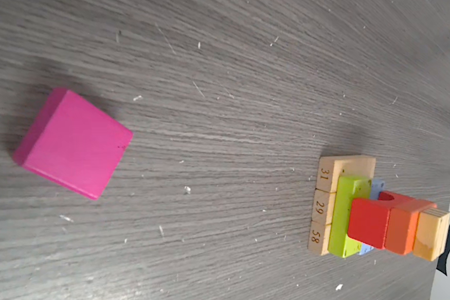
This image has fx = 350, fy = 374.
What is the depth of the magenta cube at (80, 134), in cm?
12.2
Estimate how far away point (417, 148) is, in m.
0.440
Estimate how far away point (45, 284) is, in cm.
14.1
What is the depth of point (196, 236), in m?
0.196
